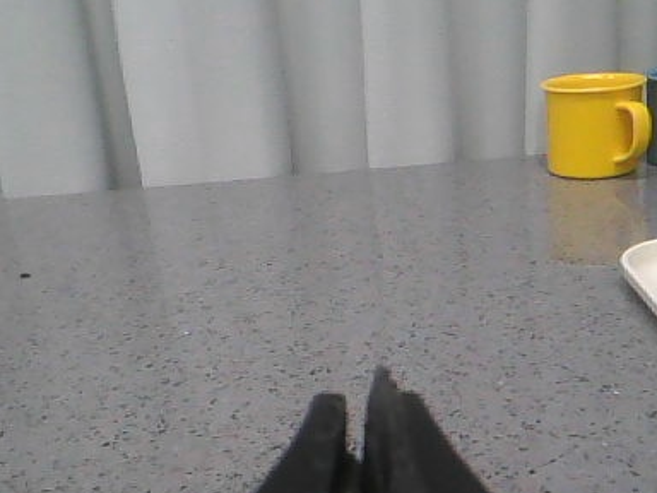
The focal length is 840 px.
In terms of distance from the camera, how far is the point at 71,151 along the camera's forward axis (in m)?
0.726

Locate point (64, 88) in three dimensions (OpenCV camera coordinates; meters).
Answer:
(-0.217, -0.130, 0.708)

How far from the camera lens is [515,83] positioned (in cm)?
70.0

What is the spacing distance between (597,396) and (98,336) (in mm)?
248

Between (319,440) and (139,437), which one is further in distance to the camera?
(139,437)

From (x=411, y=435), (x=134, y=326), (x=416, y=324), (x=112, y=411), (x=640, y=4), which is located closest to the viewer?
(x=411, y=435)

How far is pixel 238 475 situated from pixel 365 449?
185 millimetres

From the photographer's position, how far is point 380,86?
0.697 m

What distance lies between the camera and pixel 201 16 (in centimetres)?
68.4

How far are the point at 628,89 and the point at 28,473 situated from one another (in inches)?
18.29

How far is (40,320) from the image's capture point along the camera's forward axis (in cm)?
46.1

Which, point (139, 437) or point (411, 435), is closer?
point (411, 435)

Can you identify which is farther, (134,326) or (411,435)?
(134,326)

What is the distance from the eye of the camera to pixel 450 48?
69.2 cm

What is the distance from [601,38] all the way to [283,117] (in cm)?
27.1

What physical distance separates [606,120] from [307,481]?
55.4 centimetres

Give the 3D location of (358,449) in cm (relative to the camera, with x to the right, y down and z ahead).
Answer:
(1.1, 7.7, 31.9)

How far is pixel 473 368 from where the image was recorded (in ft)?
1.148

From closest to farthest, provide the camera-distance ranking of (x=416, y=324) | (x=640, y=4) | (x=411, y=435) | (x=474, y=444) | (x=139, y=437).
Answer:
(x=411, y=435) → (x=474, y=444) → (x=139, y=437) → (x=416, y=324) → (x=640, y=4)

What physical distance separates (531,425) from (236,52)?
1.552 feet

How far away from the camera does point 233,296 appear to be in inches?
18.21

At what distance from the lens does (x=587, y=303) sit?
40.1cm

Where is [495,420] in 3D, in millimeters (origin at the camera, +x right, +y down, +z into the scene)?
(62, 65, 310)
